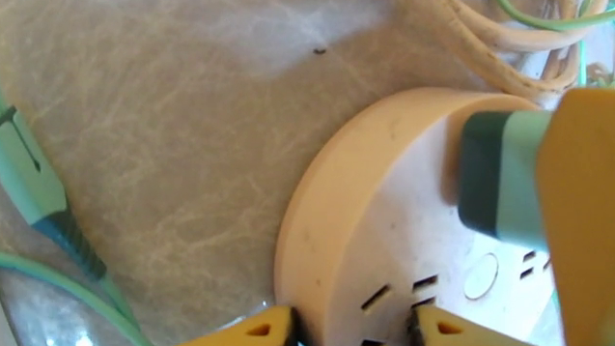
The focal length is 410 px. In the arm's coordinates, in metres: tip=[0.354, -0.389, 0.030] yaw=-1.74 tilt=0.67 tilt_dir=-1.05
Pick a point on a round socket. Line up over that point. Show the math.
Round socket: at (381, 212)
Where the gripper would land: (356, 315)
Gap right in the picture ≈ 0.000 m
Gap up in the picture ≈ 0.029 m
Picture right, in the arm's axes = (cos(yaw), sin(yaw)) = (cos(-1.74), sin(-1.74)) = (-0.168, -0.986)
Picture up, in the arm's axes = (-sin(yaw), cos(yaw)) = (0.986, -0.168)
Move = gap right · picture right + gap up · picture up = 0.000 · (-0.168, -0.986) + 0.029 · (0.986, -0.168) = (0.029, -0.005) m
Goal = tip + move = (0.354, -0.389) + (0.029, -0.005) = (0.383, -0.394) m
Length of the move = √(0.029² + (-0.005)²) = 0.029 m
Lined up before the move (within 0.02 m)? 0.029 ≥ 0.02, so no
